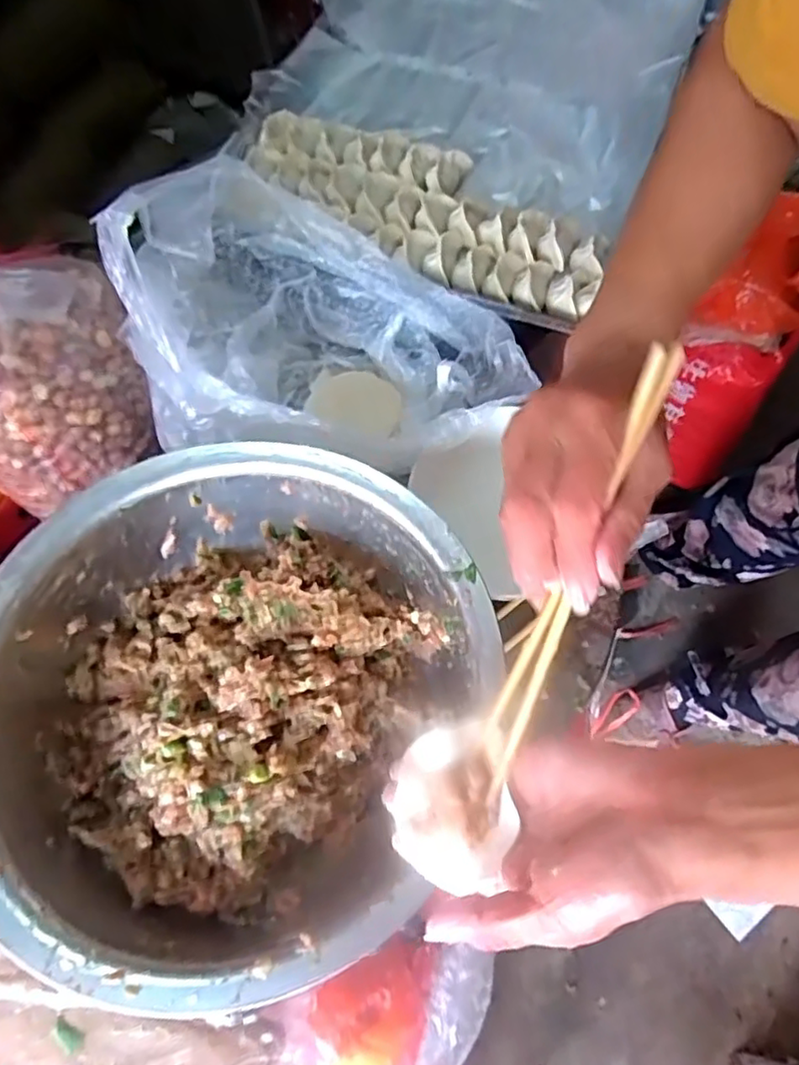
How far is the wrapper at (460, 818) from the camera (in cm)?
31.4
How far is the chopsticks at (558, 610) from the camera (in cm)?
29.3
